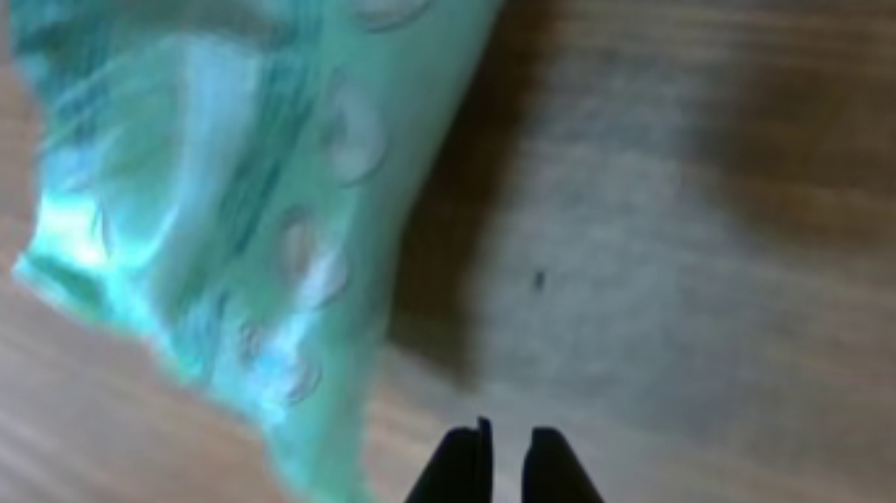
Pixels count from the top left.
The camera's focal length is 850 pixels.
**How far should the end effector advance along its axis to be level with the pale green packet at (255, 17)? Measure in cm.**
2.2 centimeters

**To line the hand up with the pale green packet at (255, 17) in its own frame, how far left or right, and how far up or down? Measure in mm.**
28 millimeters to the left, then 45 millimeters up

